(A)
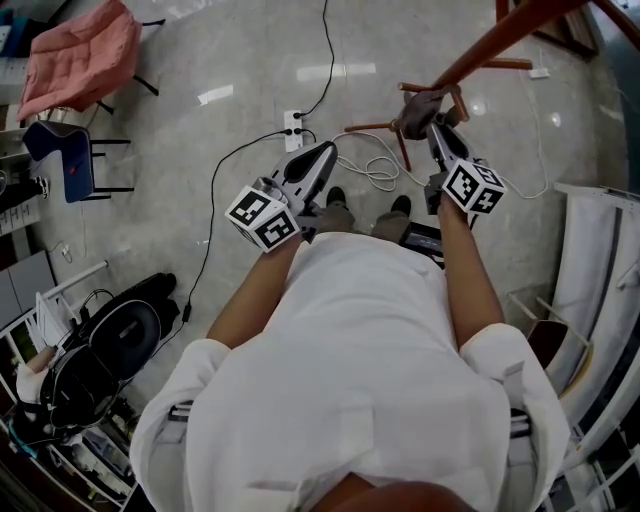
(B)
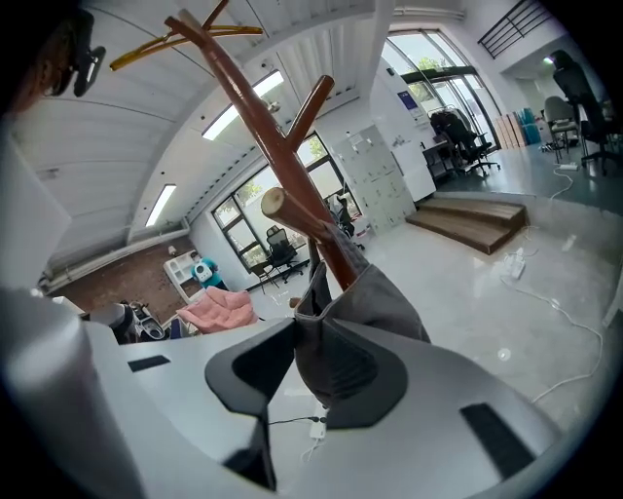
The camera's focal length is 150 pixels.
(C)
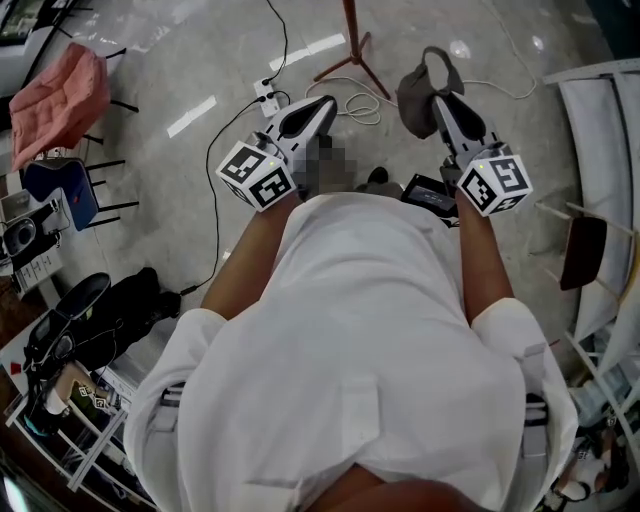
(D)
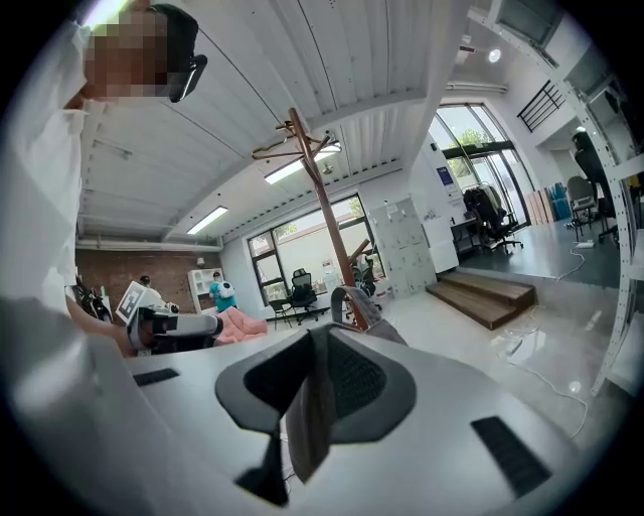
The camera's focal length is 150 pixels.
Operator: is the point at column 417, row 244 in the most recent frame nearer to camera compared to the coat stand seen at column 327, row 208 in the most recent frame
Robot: no
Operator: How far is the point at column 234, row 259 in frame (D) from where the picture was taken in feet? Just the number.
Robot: 14.8
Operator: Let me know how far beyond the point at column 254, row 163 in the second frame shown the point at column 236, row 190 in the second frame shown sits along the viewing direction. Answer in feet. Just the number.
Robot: 1.9
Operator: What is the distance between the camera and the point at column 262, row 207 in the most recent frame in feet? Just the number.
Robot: 12.3
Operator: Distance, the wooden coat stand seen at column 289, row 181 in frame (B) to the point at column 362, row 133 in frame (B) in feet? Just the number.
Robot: 9.9
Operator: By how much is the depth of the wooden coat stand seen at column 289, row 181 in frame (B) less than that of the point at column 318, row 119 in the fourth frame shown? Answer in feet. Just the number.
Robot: 4.9
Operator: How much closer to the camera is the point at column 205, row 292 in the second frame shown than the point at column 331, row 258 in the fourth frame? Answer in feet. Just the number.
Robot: 5.4
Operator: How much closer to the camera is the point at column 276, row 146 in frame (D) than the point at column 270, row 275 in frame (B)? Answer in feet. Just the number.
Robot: 6.3
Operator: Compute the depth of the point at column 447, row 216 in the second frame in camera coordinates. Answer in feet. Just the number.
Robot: 5.1
